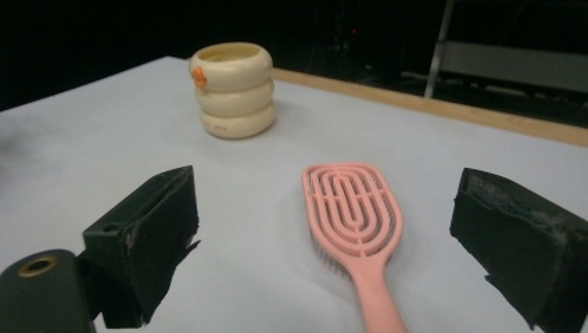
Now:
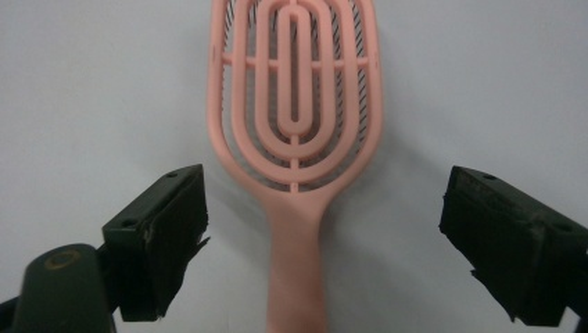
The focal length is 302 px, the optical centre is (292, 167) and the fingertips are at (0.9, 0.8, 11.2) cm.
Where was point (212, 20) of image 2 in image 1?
[303, 182]
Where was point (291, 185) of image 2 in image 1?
[361, 252]
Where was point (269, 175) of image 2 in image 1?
[347, 248]
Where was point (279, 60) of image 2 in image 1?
[339, 195]
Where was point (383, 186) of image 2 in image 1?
[417, 264]
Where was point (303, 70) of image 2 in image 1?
[352, 198]
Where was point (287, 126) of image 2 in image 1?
[351, 223]
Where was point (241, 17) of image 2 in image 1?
[316, 180]
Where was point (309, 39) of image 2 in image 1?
[351, 187]
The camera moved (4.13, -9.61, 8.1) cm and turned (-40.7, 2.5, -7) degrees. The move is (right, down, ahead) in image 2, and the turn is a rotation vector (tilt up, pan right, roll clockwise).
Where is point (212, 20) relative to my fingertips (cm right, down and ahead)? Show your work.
In image 1: (303, 182)
Lens distortion: small
Corrected for the turn = (303, 182) rotated by (40.7, -2.5, 7) degrees = (304, -66)
Shift in x = 304 - 212 = 92 px
Pixels from centre = 304 - 292 = 12 px
Depth = (focal length · move right - pixels from centre · move ahead) / shift = (302 · 4.13 - 12 · 8.1) / 92 = (1247.26 - 97.2) / 92 = 1150.06 / 92 = 12.5 cm
Right of the camera = (x - centre x) · depth / focal length = (212 - 292) · 12.5 / 302 = -3.3 cm
Down from the camera = (y - centre y) · depth / focal length = (20 - 167) · 12.5 / 302 = -6.1 cm
From the fingertips = (right, down, depth) - fingertips = (-3.3, -6.1, 12.5) - (0.9, 0.8, 11.2) = (-4.2, -6.9, 1.3) cm
Would the fingertips close on that exact spot? no
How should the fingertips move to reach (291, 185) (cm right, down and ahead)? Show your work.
In image 1: (361, 252)
Lens distortion: small
Corrected for the turn = (361, 252) rotated by (40.7, -2.5, 7) degrees = (353, 35)
Shift in y = 35 - 185 = -150 px
Pixels from centre = 35 - 167 = -132 px
Depth = (focal length · move down - pixels from centre · move ahead) / shift = (302 · (-9.61) - (-132) · 8.1) / (-150) = (-2902.22 - (-1069.2)) / (-150) = -1833.02 / (-150) = 12.2 cm
Right of the camera = (x - centre x) · depth / focal length = (291 - 292) · 12.2 / 302 = 0.0 cm
Down from the camera = (y - centre y) · depth / focal length = (185 - 167) · 12.2 / 302 = 0.7 cm
From the fingertips = (right, down, depth) - fingertips = (0.0, 0.7, 12.2) - (0.9, 0.8, 11.2) = (-0.9, -0.1, 1.0) cm
Would the fingertips close on that exact spot? maybe
